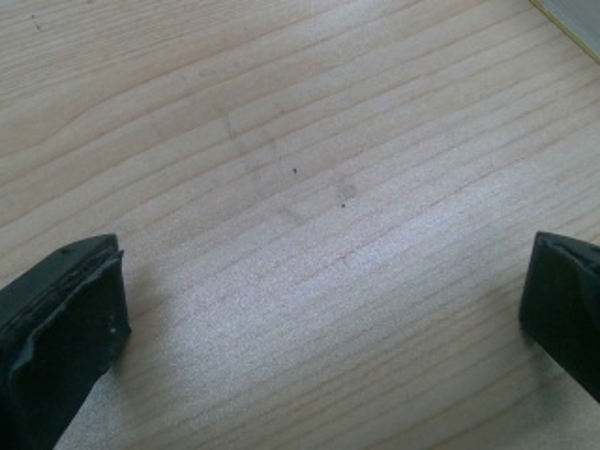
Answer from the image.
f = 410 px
Camera distance of pixel (2,152), in mm?
112 millimeters
Camera distance of pixel (505,426), in mm?
92 millimeters
Camera distance of pixel (12,299), in mm?
60 millimeters
Camera distance of pixel (267,53), in mm?
128 millimeters
Camera distance of pixel (184,212), in mm?
107 millimeters
Camera distance of pixel (79,355), in mm?
69 millimeters
please estimate depth for pixel (195,152)
Give it in mm.
114 millimeters
